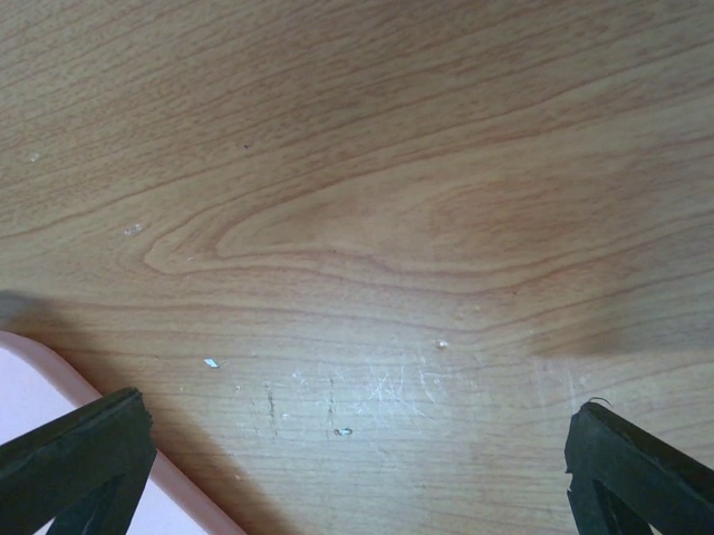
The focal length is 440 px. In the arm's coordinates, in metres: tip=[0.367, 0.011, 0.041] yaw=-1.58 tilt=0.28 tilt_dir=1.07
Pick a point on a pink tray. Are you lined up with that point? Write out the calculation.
Pink tray: at (40, 387)
Going straight down, the gripper lands at: (389, 354)
Gap right in the picture ≈ -0.113 m
Gap up in the picture ≈ -0.021 m
Picture right, in the arm's axes = (cos(yaw), sin(yaw)) = (cos(-1.58), sin(-1.58)) = (-0.009, -1.000)
Picture up, in the arm's axes = (-sin(yaw), cos(yaw)) = (1.000, -0.009)
Move = gap right × picture right + gap up × picture up = -0.113 × (-0.009, -1.000) + (-0.021) × (1.000, -0.009) = (-0.020, 0.113) m
Target = tip + move = (0.367, 0.011) + (-0.020, 0.113) = (0.347, 0.124) m
Distance to move = √((-0.020)² + 0.113²) = 0.115 m
Lined up (within 0.02 m)? 0.115 ≥ 0.02, so no
